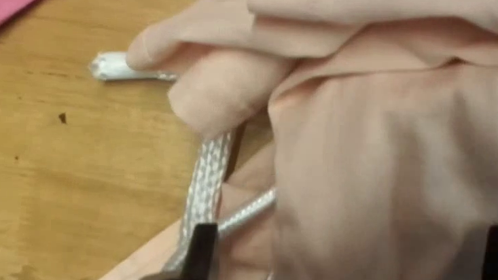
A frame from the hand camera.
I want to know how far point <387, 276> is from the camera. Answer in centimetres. 16.6 cm
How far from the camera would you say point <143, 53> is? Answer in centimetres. 18.6 cm
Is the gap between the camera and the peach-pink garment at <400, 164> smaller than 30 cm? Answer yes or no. yes
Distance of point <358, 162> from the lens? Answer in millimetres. 165 mm
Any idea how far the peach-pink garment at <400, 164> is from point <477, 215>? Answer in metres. 0.030 m
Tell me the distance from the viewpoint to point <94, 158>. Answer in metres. 0.224 m
